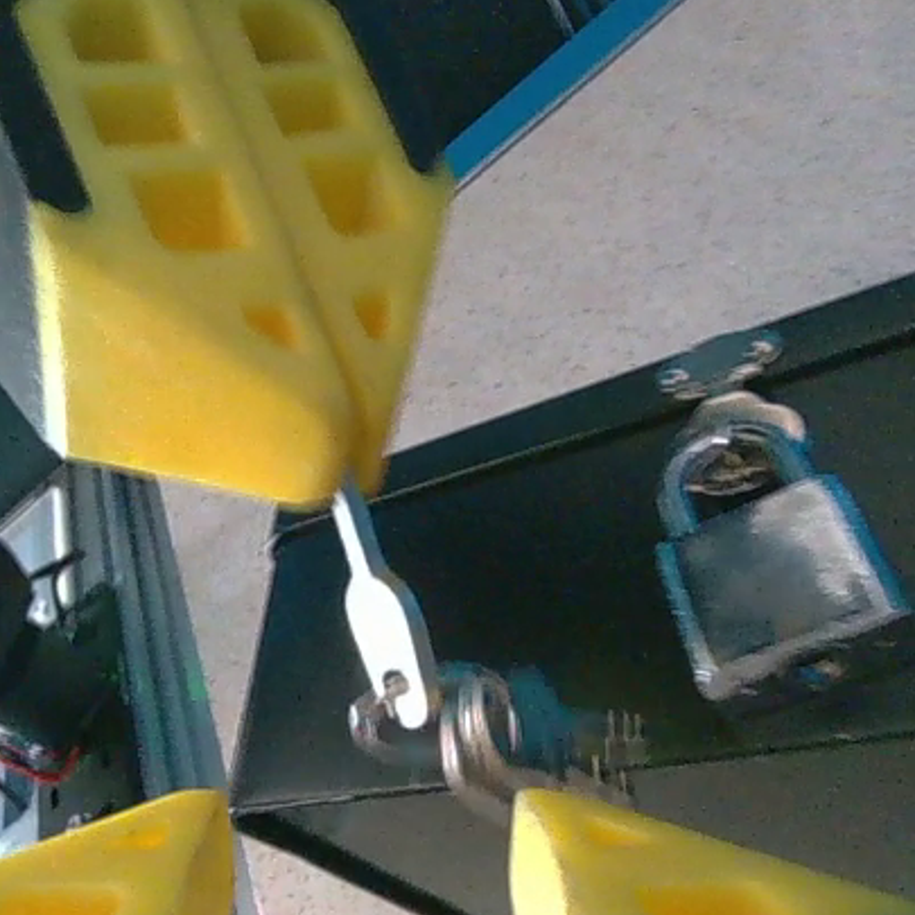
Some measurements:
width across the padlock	1.2 inches
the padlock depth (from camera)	4.9 inches
